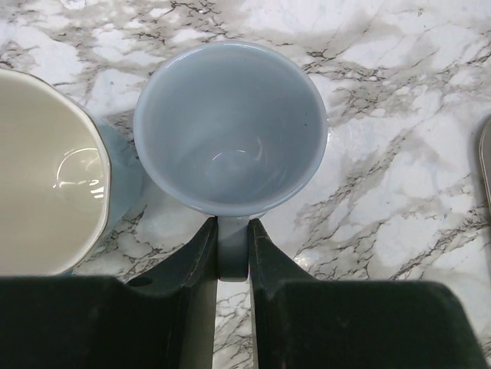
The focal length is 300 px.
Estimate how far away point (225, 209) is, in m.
0.126
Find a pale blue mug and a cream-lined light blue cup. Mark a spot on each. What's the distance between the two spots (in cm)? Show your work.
Pale blue mug: pixel (230, 138), depth: about 17.3 cm
Cream-lined light blue cup: pixel (46, 177), depth: about 21.1 cm
Offset in the image plane: about 13.5 cm
Depth offset = 21.1 - 17.3 = 3.8 cm
Distance = sqrt(offset in the image plane^2 + depth offset^2) = sqrt(13.5^2 + 3.8^2) = 14.0 cm
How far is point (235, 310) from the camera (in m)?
0.240
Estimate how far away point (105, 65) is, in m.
0.217
